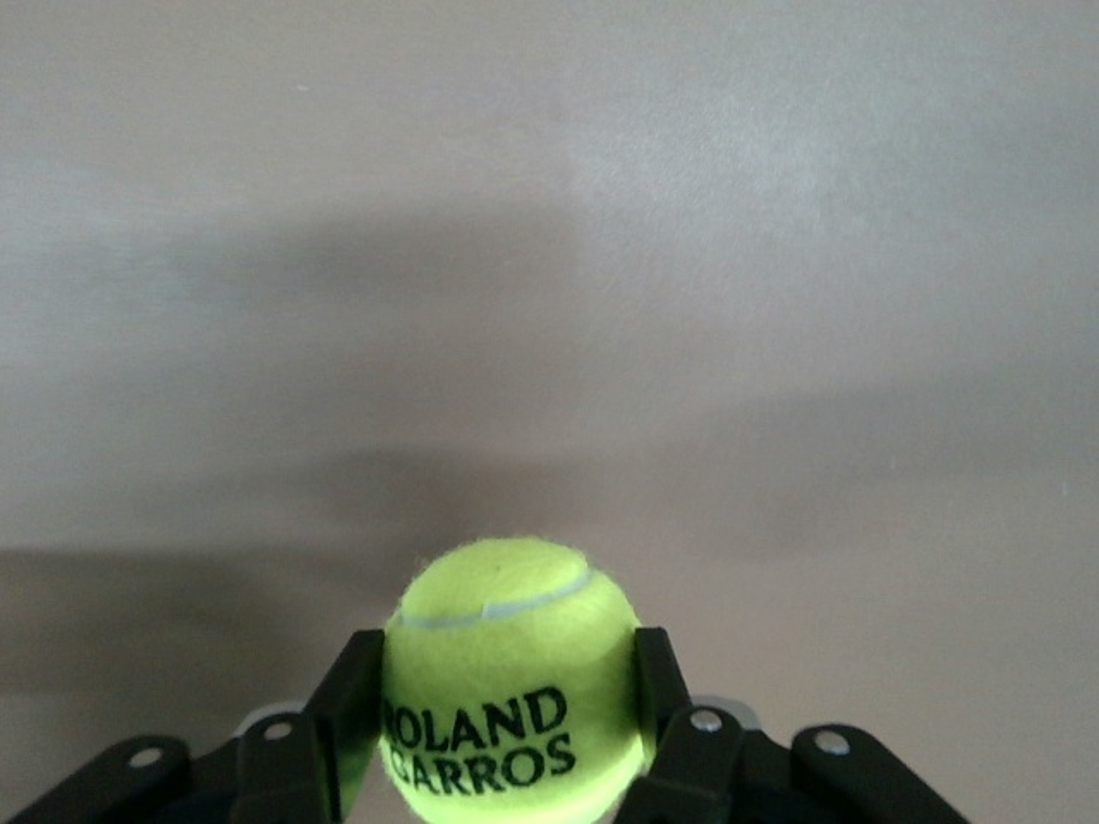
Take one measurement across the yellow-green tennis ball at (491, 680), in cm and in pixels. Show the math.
Real size ~ 5.2 cm
Edges: (383, 680), (632, 680)
Size in pixels = 632 - 383 = 249 px
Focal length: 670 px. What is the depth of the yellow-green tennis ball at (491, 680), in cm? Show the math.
Distance = focal length * real size / size in pixels = 670 * 5.2 / 249 = 14.0 cm
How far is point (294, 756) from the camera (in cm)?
10.5
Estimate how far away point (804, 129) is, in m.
0.23
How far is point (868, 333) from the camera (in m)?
0.25
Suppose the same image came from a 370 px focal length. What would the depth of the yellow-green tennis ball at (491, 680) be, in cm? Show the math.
Distance = focal length * real size / size in pixels = 370 * 5.2 / 249 = 7.7 cm
